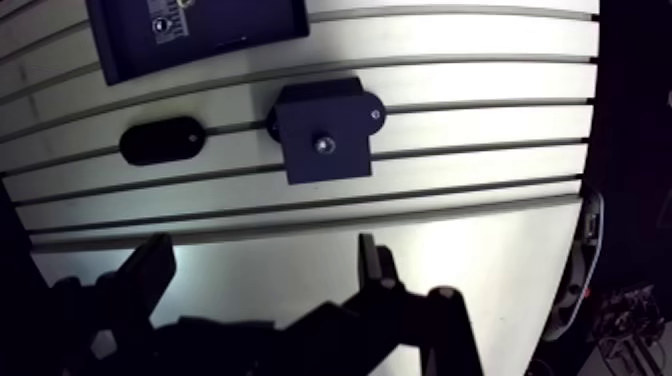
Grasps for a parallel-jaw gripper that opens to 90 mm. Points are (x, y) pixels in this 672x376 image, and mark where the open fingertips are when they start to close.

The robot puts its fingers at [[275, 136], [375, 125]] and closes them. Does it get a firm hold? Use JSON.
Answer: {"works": true}

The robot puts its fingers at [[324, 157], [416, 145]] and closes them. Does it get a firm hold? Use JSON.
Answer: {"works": false, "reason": "finger_hits_object"}

